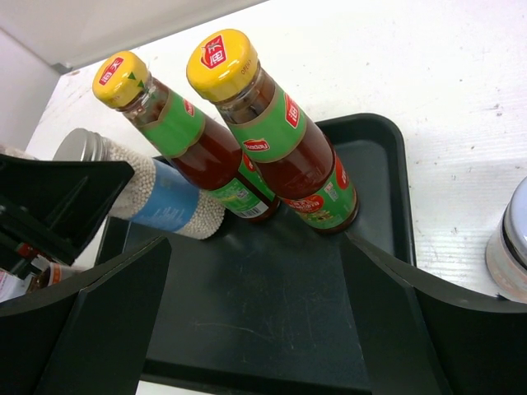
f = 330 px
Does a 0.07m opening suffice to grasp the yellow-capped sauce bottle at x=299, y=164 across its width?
yes

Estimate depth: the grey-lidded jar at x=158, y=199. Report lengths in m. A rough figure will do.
0.27m

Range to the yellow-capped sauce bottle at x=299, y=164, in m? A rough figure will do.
0.19m

